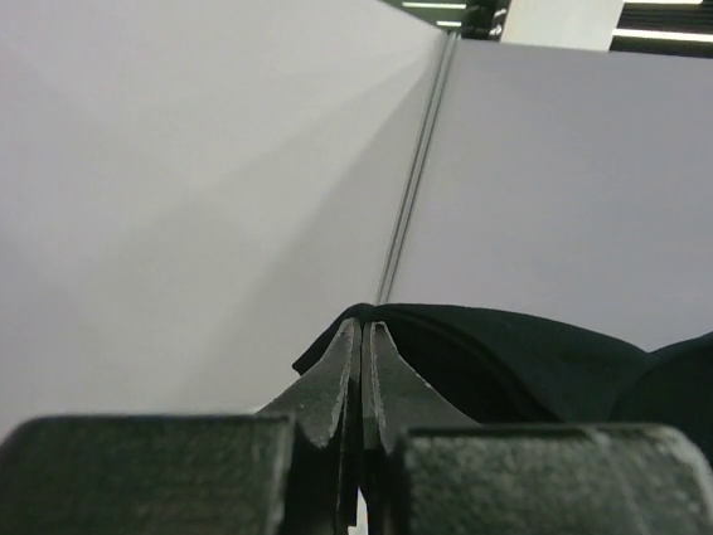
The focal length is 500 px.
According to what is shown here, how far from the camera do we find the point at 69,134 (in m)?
0.721

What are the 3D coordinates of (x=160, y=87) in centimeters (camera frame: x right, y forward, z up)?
(-30.8, 77.8, 28.4)

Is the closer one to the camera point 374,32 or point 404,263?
point 374,32

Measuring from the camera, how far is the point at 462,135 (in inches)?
45.35

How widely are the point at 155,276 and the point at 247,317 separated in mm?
237

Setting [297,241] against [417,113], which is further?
[417,113]

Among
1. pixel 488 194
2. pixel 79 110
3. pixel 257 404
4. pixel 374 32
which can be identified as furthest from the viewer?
pixel 257 404

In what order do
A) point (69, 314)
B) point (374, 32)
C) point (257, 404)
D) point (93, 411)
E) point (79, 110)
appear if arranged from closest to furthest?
point (79, 110), point (69, 314), point (93, 411), point (374, 32), point (257, 404)

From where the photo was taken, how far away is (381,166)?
1168 mm

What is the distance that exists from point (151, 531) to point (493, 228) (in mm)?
1126

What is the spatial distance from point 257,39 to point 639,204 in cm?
75.3

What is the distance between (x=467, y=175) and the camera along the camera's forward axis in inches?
45.07

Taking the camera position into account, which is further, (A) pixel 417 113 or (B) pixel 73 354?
(A) pixel 417 113

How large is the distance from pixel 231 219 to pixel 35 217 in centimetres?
32.3

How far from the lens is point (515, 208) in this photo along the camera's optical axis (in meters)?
1.066

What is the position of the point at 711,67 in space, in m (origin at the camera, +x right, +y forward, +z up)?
(0.615, 0.830, 0.347)

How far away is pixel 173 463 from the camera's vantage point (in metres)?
0.032

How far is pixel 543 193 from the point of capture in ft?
3.357

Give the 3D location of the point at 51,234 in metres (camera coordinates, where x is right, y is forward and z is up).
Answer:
(-0.464, 0.754, 0.050)

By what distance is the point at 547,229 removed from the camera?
1021mm

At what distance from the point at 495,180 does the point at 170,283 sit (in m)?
0.716

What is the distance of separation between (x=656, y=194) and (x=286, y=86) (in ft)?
2.336

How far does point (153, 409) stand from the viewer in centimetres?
99.7
